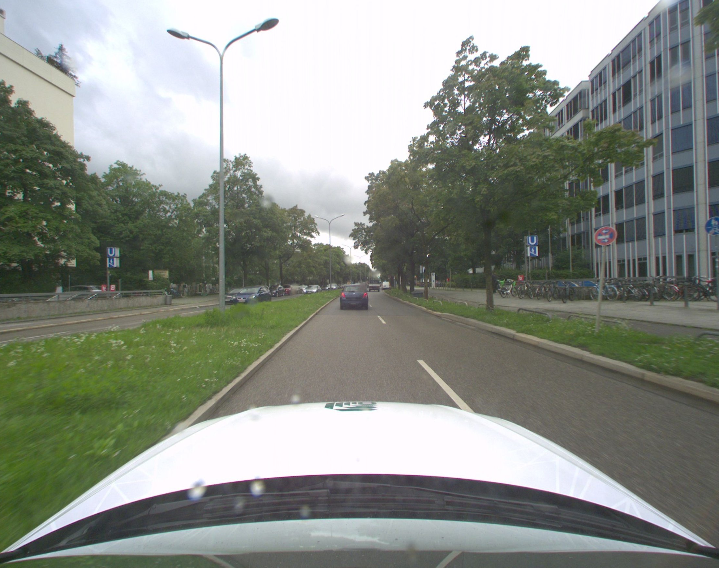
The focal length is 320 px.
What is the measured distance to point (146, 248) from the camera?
3684 cm

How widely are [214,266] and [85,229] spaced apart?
35.9 meters

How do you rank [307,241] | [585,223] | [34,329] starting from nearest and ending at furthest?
[34,329] < [585,223] < [307,241]

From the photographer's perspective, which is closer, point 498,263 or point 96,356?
point 96,356

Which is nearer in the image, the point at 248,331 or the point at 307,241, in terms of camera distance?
the point at 248,331

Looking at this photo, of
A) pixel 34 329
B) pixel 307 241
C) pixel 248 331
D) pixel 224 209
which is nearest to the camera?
pixel 248 331

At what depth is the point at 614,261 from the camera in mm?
31790

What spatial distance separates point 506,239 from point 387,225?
56.2ft

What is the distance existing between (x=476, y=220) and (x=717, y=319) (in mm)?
7219

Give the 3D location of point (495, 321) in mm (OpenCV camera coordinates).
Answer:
(4467, 1217, 10704)

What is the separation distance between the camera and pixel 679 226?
2531 cm

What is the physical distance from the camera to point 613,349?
618 centimetres

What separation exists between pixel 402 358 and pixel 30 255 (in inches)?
1000

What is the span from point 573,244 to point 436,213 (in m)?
34.6

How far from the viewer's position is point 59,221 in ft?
68.0

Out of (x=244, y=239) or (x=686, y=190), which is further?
(x=244, y=239)

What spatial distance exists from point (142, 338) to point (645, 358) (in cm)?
957

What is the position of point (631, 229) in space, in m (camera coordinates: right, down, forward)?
(24.42, -4.85, 29.60)

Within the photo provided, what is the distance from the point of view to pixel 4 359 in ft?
17.3

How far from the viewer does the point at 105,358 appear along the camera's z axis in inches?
192

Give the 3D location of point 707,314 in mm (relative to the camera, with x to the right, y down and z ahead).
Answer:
(10677, 924, 10219)

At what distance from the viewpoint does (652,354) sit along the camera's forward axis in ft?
18.3

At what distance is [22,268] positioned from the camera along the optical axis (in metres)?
21.8
